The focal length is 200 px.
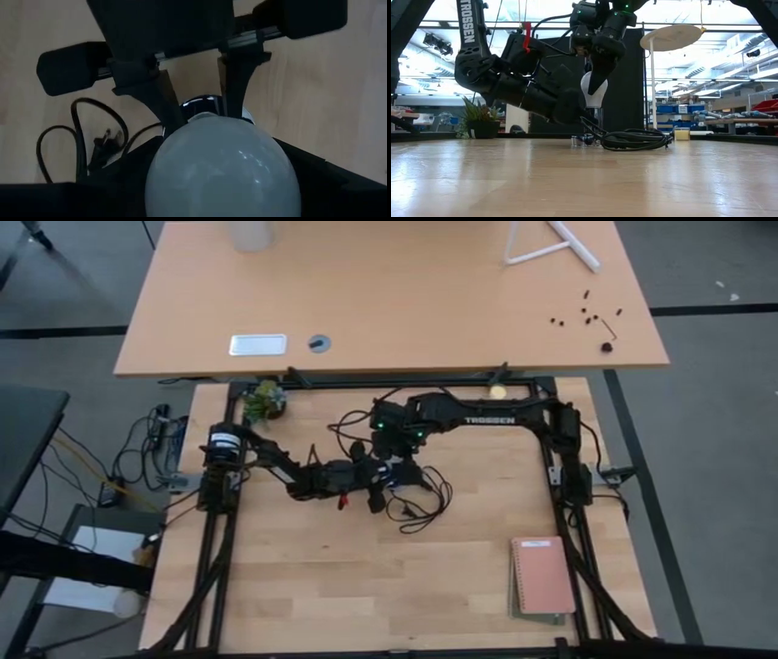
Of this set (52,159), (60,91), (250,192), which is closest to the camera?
(250,192)

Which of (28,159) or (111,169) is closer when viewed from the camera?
(111,169)

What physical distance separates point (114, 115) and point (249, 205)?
0.613 feet

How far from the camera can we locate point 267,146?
0.240 feet

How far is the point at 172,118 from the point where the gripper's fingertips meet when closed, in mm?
41

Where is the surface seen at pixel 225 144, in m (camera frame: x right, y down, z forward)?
(0.011, 0.013, 0.070)

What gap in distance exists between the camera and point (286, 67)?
0.212m

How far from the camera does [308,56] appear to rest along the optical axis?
211mm

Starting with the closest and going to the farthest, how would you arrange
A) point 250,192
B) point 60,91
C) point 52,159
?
point 250,192
point 60,91
point 52,159

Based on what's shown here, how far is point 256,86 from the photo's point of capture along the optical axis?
0.697 feet

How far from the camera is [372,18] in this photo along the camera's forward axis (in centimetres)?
21.1

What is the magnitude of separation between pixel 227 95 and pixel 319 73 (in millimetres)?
139

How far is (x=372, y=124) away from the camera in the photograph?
0.208m

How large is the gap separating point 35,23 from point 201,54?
190mm

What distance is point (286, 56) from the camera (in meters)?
0.212

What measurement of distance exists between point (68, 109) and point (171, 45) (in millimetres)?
196

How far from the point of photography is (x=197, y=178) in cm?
6.6

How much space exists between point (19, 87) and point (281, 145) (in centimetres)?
27.2

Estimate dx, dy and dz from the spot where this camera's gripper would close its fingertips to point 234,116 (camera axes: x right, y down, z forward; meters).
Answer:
(0.019, -0.013, 0.034)

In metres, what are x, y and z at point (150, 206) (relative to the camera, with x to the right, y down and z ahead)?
(-0.016, 0.036, 0.073)

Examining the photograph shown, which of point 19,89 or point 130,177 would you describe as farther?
point 19,89

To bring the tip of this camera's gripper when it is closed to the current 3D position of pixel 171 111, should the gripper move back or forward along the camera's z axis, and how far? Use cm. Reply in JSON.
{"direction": "forward", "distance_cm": 2.6}

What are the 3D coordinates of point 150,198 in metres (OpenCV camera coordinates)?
(-0.016, 0.033, 0.073)

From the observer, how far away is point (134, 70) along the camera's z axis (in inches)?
4.51

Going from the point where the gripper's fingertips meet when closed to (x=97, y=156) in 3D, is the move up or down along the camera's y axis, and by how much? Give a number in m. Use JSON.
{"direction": "down", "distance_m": 0.032}

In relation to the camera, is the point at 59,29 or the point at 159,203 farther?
the point at 59,29

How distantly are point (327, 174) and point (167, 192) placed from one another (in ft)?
0.176
